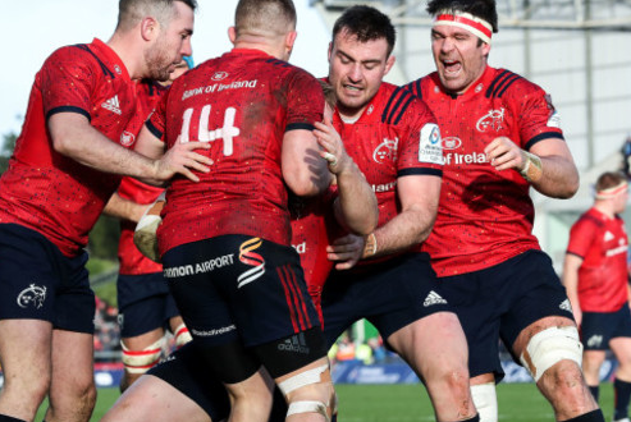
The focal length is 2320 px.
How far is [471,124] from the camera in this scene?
1281cm

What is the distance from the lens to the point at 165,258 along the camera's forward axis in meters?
9.95

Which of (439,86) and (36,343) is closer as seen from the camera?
(36,343)

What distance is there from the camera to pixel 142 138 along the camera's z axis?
10.8 m

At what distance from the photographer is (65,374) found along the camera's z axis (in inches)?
463

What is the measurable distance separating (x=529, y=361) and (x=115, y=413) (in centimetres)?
270

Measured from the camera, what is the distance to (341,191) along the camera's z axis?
974 centimetres

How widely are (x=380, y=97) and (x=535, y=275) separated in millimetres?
1276

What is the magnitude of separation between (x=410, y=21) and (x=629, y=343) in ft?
181

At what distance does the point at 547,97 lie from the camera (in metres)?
12.6

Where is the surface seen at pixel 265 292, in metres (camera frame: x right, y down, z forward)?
(-0.20, 0.33, 9.48)

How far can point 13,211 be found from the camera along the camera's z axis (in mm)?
11298

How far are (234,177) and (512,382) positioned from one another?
4212 cm

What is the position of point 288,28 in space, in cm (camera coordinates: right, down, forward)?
(-12, -82, 1043)

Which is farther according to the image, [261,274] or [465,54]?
[465,54]

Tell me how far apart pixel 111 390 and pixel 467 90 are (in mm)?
38170

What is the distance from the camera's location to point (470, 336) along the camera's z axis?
12.7m

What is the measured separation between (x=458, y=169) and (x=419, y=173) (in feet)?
4.26

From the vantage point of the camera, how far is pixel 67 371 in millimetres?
11764

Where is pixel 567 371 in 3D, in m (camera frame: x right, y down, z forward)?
(1.25, 0.80, 11.53)
